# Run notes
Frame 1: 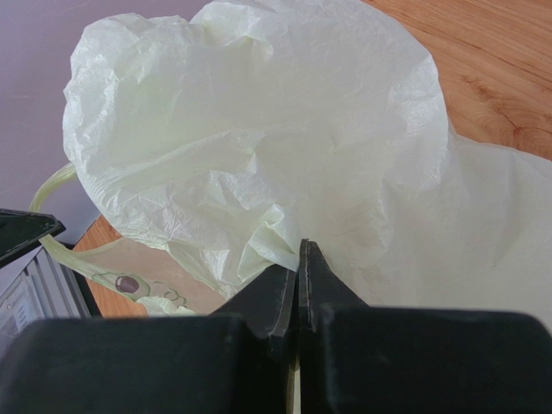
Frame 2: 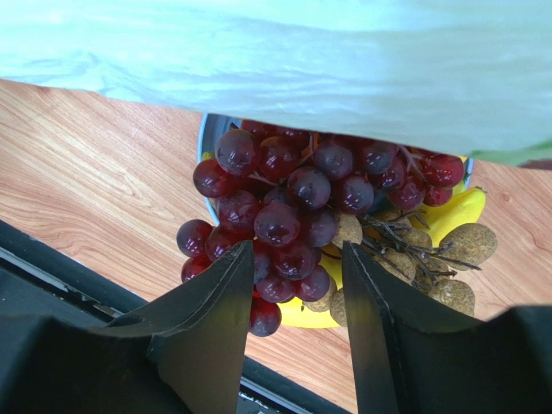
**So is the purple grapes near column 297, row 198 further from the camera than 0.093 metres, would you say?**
Yep

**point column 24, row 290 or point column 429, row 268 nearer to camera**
point column 429, row 268

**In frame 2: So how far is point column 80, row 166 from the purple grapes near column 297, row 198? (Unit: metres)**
0.206

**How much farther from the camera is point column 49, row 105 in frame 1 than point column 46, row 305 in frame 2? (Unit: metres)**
0.222

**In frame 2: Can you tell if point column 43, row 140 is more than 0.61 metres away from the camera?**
Nope

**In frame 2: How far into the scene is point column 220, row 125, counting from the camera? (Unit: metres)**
0.265

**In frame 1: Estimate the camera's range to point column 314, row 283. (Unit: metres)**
0.096

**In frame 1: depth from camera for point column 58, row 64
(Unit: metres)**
0.528

